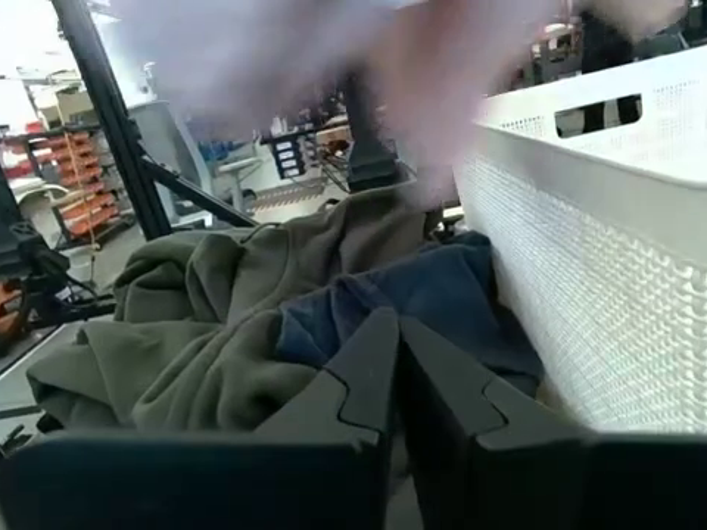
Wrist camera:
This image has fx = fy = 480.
[INFO] pixel (667, 261) distance from viewpoint (inches): 5.3
[INFO] pixel (380, 342) distance from viewpoint (inches): 3.5
[INFO] pixel (586, 493) distance from viewpoint (inches): 1.5
[INFO] pixel (394, 334) distance from viewpoint (inches): 3.7
[INFO] pixel (698, 345) distance from viewpoint (inches): 5.2
[INFO] pixel (364, 178) distance from viewpoint (inches): 27.9
[INFO] Euclidean pixel (667, 261)–pixel (394, 334) (inches): 3.6
